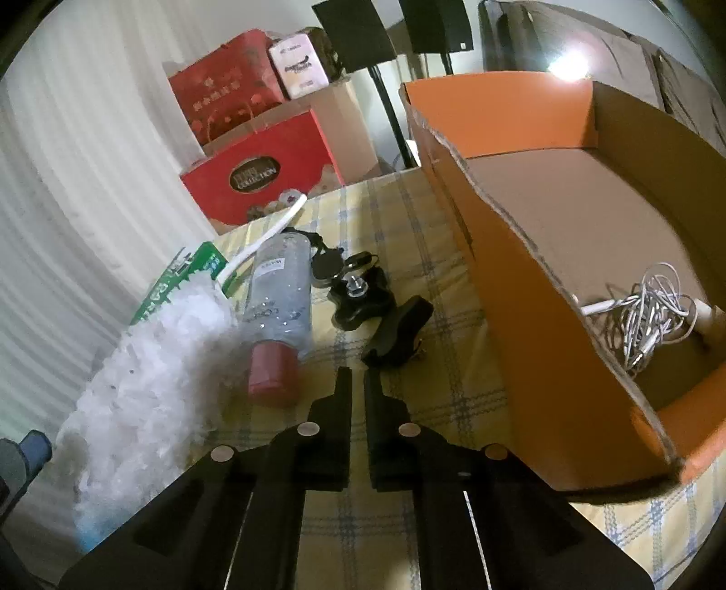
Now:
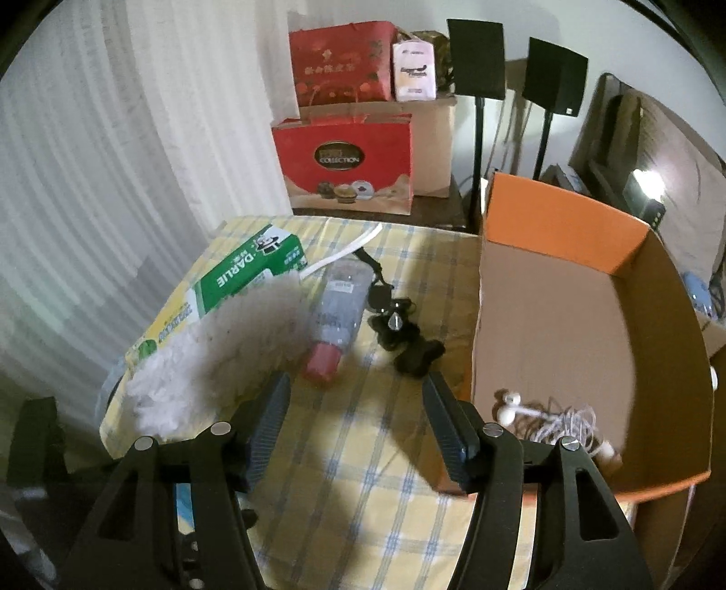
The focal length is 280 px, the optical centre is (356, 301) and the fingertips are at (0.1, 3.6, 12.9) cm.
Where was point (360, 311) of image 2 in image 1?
[305, 290]
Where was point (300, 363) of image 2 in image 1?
[244, 386]
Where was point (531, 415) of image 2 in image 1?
[602, 309]
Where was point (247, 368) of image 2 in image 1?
[175, 416]
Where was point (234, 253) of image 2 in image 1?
[151, 291]
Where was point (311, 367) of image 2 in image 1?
[255, 381]
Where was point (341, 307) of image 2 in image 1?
[275, 288]
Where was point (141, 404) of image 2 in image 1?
[76, 500]
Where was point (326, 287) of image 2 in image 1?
[253, 279]
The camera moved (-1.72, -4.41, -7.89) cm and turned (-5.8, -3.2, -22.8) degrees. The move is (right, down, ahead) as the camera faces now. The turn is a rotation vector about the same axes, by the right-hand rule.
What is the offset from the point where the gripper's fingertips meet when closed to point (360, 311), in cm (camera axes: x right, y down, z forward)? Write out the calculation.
Same point in image 1: (305, 290)
Lens distortion: small
Corrected for the turn = (305, 290) rotated by (5.8, 3.2, 22.8) degrees = (334, 246)
Disparity in y = 246 - 311 = -65 px
Pixels from centre = 246 - 301 = -55 px
Depth = (focal length * move down - pixels from centre * move ahead) / disparity = (280 * (-4.41) - (-55) * (-7.89)) / (-65) = (-1234.8 - 433.95) / (-65) = -1668.75 / (-65) = 25.7 cm
Right of the camera = (x - centre x) * depth / focal length = (360 - 356) * 25.7 / 280 = 0.4 cm
Down from the camera = (y - centre y) * depth / focal length = (311 - 301) * 25.7 / 280 = 0.9 cm
From the fingertips = (right, down, depth) - fingertips = (0.4, 0.9, 25.7) - (0.1, 3.6, 12.9) = (0.3, -2.7, 12.8) cm
If I closed now, would that point be between the fingertips? no
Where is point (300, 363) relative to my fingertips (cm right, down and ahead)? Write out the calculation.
Same point in image 1: (244, 386)
Lens distortion: too large to triangulate
Depth by eye ~ 24.3 cm
Right of the camera ~ -5.0 cm
Down from the camera ~ 5.6 cm
From the fingertips = (right, down, depth) - fingertips = (-5.0, 5.6, 24.3) - (0.1, 3.6, 12.9) = (-5.1, 2.0, 11.4) cm
If I closed now, would that point be between the fingertips? no
